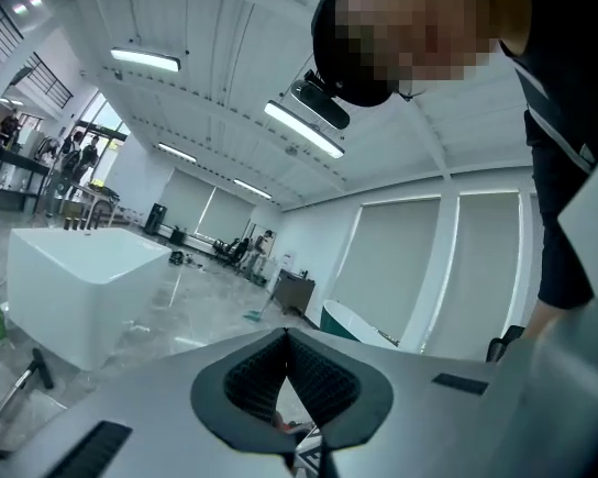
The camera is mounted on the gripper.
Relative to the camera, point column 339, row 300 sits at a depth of 2.9m.
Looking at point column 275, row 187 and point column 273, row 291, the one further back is point column 275, row 187.
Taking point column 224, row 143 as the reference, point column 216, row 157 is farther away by 0.6m.
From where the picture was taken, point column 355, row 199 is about 3.5m away.
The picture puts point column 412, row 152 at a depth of 2.0m.
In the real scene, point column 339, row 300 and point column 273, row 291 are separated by 1.5m, point to point.
